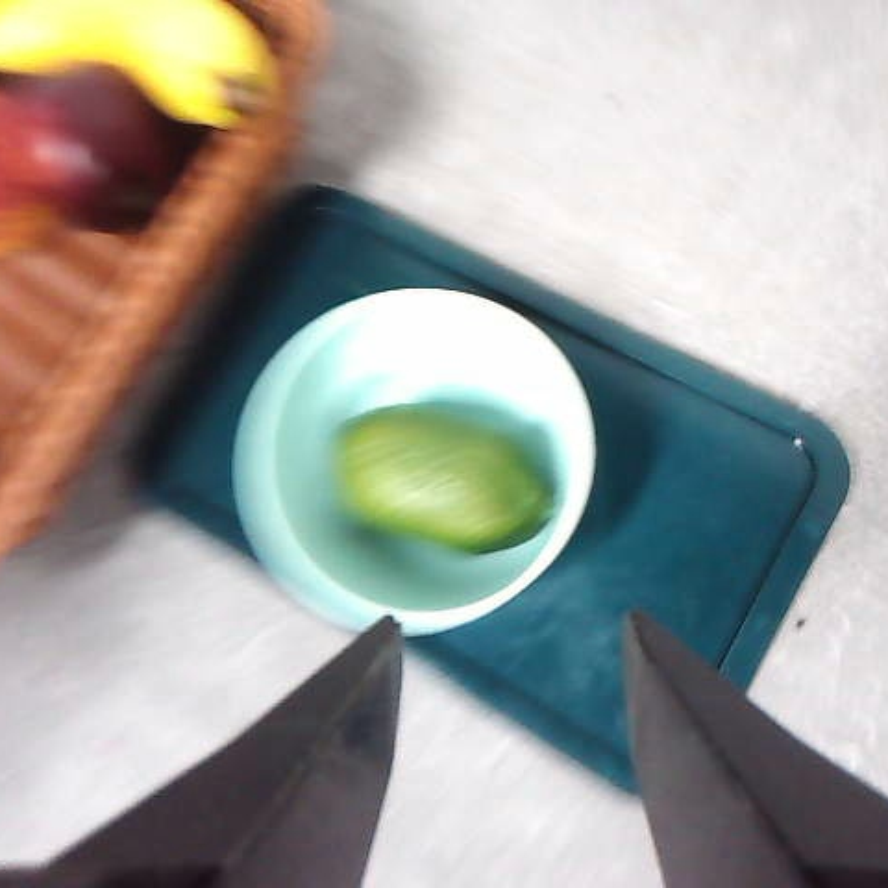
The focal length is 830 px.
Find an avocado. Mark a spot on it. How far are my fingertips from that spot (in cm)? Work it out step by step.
Where the fingertips would meet: at (515, 642), depth: about 12.3 cm
Avocado: at (443, 478), depth: about 28.7 cm
Forward = object depth - fingertip depth = 28.7 - 12.3 = 16.4 cm
Right of the fingertips: about -2.4 cm
Down from the fingertips: about -1.7 cm
Total distance = sqrt(forward^2 + right^2 + down^2) = sqrt(16.4^2 + (-2.4)^2 + (-1.7)^2) = 16.7 cm
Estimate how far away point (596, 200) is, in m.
0.354
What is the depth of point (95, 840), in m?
0.070
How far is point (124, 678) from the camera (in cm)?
34.9
